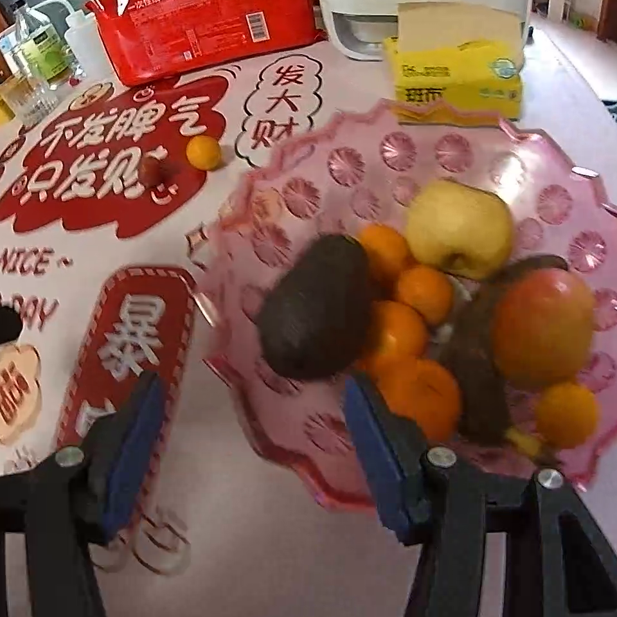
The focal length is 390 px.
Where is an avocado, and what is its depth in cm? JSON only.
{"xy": [315, 317], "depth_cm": 17.7}
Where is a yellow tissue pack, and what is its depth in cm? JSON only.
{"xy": [472, 76], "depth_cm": 28.7}
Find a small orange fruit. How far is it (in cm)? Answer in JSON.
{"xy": [386, 248], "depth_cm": 23.1}
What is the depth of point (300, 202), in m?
0.261
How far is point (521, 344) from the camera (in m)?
0.155
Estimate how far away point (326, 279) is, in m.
0.184
